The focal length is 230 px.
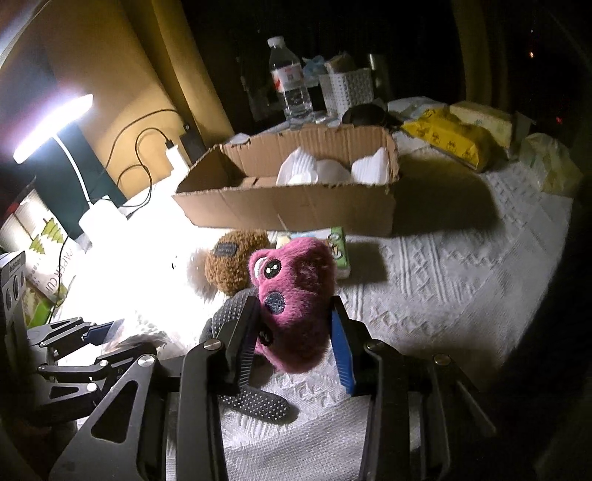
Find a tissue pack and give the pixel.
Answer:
[339,252]

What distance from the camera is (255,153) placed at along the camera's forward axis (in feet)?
1.06

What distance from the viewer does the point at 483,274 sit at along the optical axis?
155 mm

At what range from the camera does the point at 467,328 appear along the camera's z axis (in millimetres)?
132

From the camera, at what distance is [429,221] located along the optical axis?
0.21m

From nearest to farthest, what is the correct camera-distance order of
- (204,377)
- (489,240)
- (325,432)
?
(204,377) → (325,432) → (489,240)

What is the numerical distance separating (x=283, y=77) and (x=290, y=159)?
0.791 feet

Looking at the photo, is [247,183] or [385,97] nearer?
[247,183]

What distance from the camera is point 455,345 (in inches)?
5.02

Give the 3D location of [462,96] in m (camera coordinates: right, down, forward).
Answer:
(0.579, -0.496, 0.495)

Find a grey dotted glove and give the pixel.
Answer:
[255, 402]

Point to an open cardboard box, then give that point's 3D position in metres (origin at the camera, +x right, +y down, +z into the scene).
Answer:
(296,207), at (0.003, -0.032, 0.214)

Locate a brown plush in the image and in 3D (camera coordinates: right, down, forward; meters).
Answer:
(231,266), at (-0.056, 0.023, 0.201)

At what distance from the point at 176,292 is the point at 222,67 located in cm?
49.7

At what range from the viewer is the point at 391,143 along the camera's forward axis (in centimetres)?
21.8

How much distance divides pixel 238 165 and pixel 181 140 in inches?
6.32

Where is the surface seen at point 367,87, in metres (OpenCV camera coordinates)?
(0.170, -0.353, 0.414)

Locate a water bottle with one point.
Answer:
(292,81)

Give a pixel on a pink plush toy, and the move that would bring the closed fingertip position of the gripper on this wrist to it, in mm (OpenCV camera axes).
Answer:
(296, 296), offset (0, -10, -21)

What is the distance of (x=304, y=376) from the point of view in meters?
0.15

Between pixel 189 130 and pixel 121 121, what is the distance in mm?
160

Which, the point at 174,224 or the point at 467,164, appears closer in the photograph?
the point at 467,164

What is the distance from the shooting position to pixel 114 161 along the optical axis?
37.5 cm
